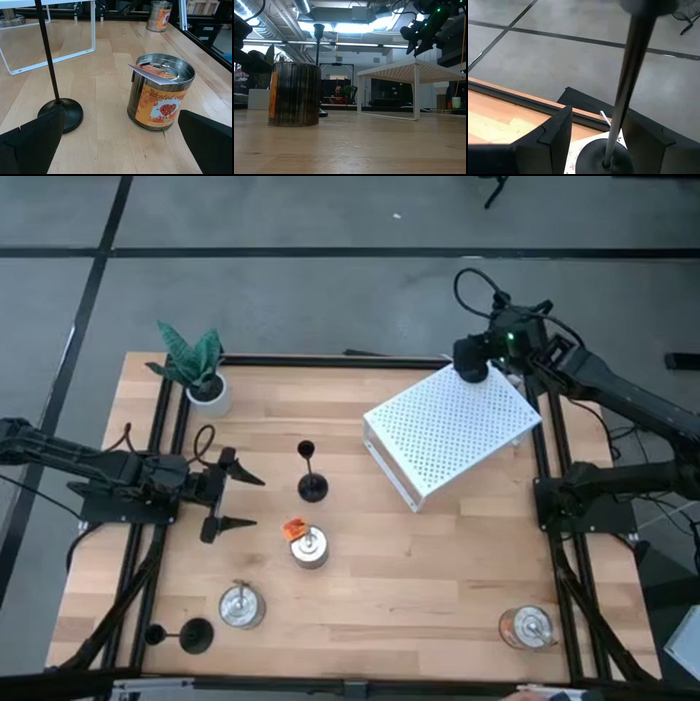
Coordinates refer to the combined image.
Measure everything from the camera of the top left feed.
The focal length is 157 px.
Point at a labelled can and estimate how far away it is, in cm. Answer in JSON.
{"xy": [160, 94], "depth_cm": 18.6}
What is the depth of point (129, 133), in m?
0.227
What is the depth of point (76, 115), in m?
0.235
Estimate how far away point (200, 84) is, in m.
0.332
